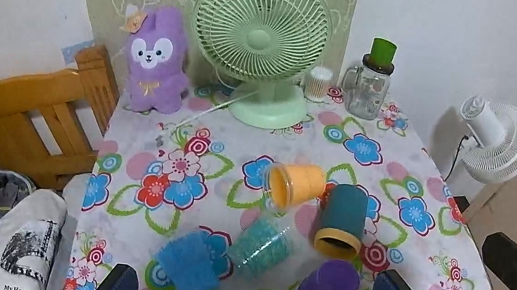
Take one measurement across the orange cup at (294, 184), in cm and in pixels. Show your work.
Real span ≈ 5.9 cm
Opposite edges: (294, 205), (295, 165)
Span in the image = √((295 - 294)² + (205 - 165)²) = 40 px
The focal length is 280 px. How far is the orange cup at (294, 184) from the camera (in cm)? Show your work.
Depth = focal length × real span / span in the image = 280 × 5.9 / 40 = 41.3 cm
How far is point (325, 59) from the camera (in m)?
0.639
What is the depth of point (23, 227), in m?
0.489
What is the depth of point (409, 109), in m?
0.784
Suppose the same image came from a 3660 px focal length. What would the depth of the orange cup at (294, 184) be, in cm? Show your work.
Depth = focal length × real span / span in the image = 3660 × 5.9 / 40 = 539.9 cm
